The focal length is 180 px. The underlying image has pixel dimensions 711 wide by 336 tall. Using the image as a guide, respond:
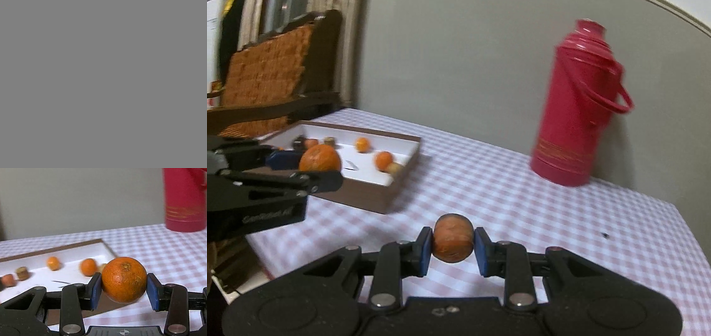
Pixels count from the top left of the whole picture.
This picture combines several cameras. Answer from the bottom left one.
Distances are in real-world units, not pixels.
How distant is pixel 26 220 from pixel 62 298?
716mm

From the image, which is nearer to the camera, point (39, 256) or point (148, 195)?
point (39, 256)

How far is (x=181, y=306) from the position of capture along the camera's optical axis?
78 millimetres

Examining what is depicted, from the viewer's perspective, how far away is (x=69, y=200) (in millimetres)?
670

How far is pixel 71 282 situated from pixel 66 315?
0.296m

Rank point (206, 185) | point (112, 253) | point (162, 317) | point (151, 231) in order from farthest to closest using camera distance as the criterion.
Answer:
point (151, 231)
point (206, 185)
point (112, 253)
point (162, 317)

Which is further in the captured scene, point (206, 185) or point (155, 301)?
point (206, 185)

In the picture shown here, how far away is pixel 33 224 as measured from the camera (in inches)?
28.44

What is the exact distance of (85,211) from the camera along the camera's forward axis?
68.5 cm

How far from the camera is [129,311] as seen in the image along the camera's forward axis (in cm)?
26.7

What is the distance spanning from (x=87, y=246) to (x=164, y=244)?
8.23 inches

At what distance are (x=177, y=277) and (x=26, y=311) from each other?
309mm

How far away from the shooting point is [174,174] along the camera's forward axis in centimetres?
47.7

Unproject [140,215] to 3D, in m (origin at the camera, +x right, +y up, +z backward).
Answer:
(0.144, 0.140, -0.674)

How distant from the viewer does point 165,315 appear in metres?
0.244

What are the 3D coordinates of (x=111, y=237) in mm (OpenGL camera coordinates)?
(25, 48, -584)

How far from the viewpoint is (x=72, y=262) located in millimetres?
446
